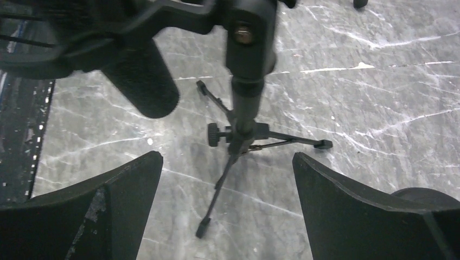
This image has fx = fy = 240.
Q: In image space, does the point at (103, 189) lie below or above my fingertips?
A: below
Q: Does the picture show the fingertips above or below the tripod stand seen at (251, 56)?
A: below
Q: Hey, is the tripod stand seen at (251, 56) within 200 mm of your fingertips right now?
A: yes
